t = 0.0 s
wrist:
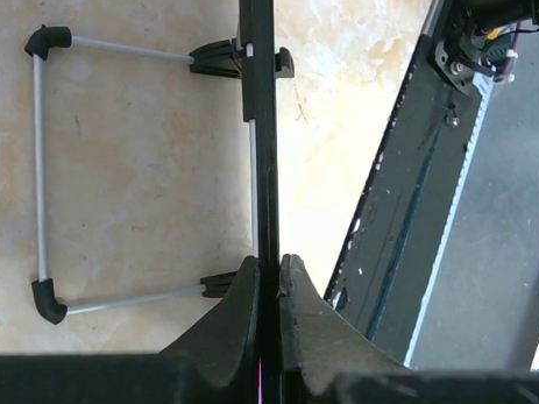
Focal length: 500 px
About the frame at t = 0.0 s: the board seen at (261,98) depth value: 5 in.
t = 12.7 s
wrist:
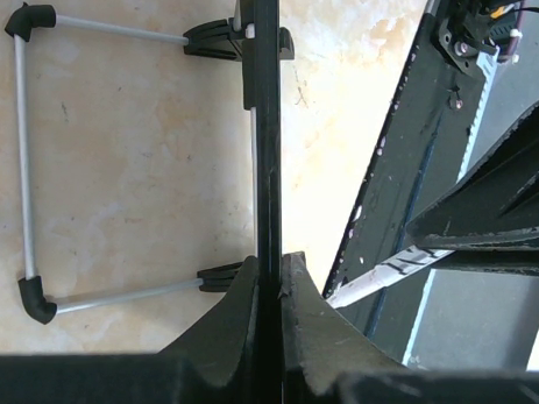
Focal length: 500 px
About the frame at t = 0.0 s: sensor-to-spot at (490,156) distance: 22 in.
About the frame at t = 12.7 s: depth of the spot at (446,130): 19 in.
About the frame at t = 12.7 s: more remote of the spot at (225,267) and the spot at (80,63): The spot at (225,267).
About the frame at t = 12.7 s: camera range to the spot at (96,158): 11 in.
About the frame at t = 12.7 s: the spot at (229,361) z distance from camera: 3 in.
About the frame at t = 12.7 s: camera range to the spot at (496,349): 22 in.
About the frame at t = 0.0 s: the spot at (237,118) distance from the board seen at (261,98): 9 in.
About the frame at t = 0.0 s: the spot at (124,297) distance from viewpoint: 12 in.
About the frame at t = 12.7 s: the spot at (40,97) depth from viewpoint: 10 in.
